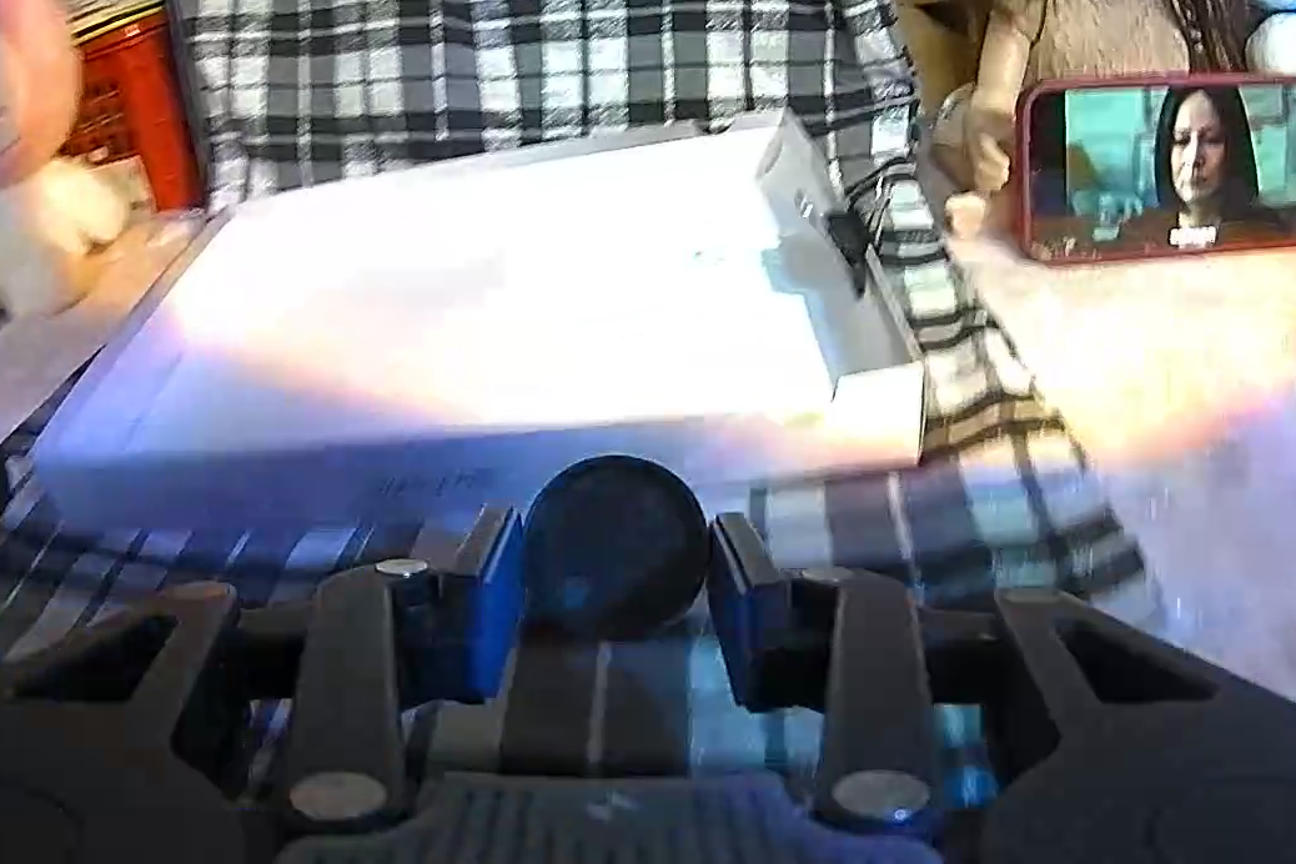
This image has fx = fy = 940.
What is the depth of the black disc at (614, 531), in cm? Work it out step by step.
Real span ≈ 2.9 cm
Endpoints: (614, 456), (614, 641)
Apparent span = 641 - 456 = 185 px
Distance from the camera = focal length × real span / apparent span = 940 × 2.9 / 185 = 14.7 cm
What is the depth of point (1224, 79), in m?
0.327
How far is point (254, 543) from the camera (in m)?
0.281
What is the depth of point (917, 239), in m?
0.386
